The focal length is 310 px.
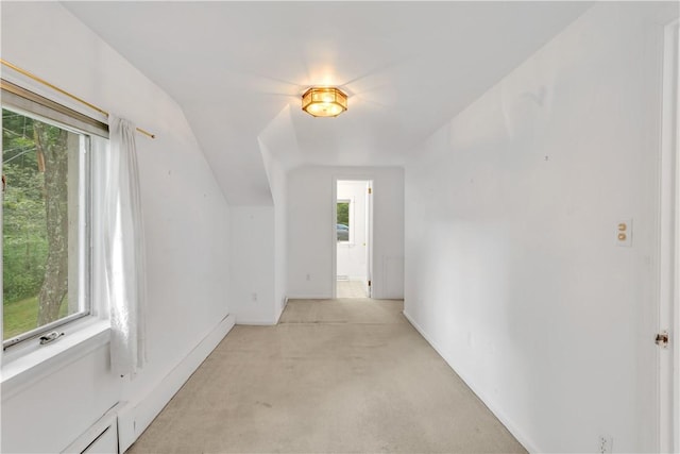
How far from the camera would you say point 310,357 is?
2.96 meters

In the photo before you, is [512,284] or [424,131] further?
[424,131]

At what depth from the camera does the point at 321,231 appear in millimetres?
5320

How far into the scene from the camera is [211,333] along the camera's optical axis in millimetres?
3162

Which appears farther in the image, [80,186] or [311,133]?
[311,133]

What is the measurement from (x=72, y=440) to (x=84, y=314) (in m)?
0.62

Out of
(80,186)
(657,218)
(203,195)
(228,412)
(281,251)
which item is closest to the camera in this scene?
(657,218)

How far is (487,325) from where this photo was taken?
2189 mm

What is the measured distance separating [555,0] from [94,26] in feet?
6.90

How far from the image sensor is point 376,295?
208 inches

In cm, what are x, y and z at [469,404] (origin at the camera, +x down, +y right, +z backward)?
(127, 93, -219)

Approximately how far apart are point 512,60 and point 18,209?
102 inches

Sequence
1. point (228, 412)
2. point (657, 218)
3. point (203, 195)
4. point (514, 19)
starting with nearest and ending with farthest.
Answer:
point (657, 218) < point (514, 19) < point (228, 412) < point (203, 195)

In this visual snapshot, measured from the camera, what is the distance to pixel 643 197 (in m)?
1.12

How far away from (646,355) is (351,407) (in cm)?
168

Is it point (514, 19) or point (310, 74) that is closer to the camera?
point (514, 19)

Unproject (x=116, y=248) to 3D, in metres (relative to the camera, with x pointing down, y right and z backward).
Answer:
(0.12, -1.21, -1.66)

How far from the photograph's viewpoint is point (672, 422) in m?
1.07

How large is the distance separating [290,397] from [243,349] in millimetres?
1077

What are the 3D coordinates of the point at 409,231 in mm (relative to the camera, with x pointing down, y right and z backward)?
(57, 938, -4121)

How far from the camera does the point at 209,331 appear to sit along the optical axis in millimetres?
3184

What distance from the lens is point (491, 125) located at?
2.14 meters

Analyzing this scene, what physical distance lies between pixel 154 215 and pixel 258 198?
66.6 inches
